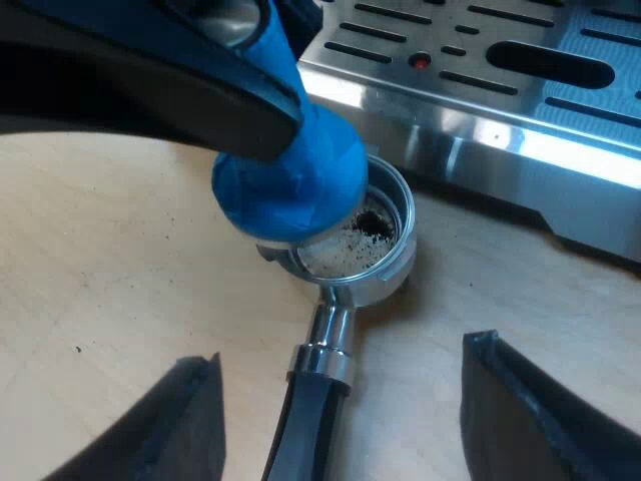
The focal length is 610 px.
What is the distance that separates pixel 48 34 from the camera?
11.2 cm

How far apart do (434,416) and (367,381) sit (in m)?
0.032

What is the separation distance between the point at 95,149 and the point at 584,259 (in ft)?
0.915

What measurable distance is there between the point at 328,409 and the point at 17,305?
0.184 meters

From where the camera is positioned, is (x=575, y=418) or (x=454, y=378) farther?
(x=454, y=378)

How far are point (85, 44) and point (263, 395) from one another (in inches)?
7.32

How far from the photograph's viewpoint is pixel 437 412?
255 mm

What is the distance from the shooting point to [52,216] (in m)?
0.346

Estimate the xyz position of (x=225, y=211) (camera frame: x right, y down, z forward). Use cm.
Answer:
(-3.3, -1.3, 19.3)

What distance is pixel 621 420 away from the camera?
243 millimetres

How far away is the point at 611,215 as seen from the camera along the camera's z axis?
25.1 cm

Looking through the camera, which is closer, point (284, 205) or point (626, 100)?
point (284, 205)

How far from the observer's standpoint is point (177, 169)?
13.84 inches

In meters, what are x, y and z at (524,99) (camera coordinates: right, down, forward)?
(0.084, -0.065, 0.264)

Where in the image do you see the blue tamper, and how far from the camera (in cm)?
[290,185], 17.9 cm

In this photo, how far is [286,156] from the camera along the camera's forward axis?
0.168 m

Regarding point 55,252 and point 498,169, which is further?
point 55,252

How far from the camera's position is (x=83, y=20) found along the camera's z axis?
113 mm
